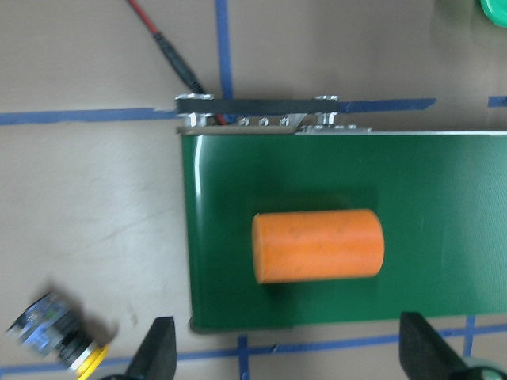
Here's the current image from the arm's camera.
[request] Could you tell me the width of the orange cylinder (meters)?
[reply] 0.043
[request] Longest side of the orange cylinder — how long (meters)?
[reply] 0.083
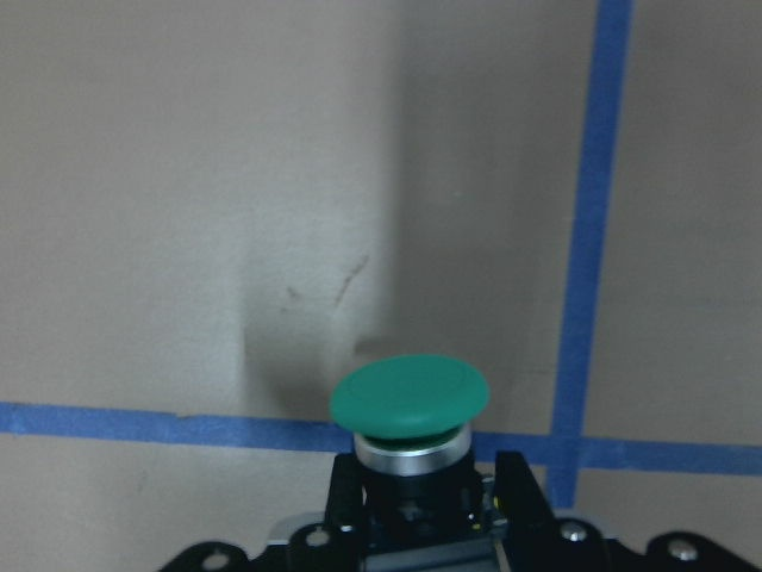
[request] Longest side of the green button — how long (meters)?
[reply] 0.043
